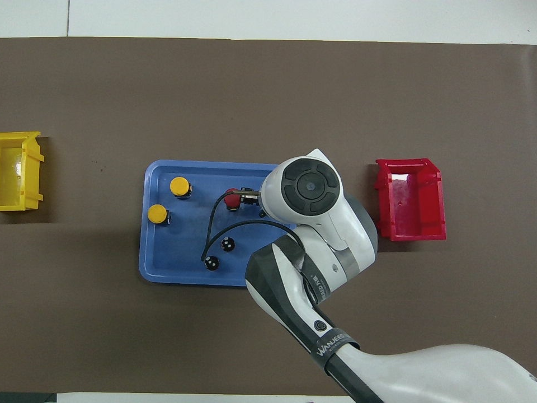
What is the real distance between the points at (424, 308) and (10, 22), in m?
1.16
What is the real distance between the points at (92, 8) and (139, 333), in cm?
76.0
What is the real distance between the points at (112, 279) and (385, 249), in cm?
60.4
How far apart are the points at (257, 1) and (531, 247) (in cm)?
83.6
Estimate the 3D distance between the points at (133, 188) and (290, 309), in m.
0.52
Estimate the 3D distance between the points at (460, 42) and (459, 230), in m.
0.44
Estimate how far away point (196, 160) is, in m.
0.87
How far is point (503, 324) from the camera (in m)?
0.82
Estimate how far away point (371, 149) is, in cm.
87.5
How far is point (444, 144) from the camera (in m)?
0.88
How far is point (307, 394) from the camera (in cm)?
81.3
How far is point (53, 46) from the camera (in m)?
0.89
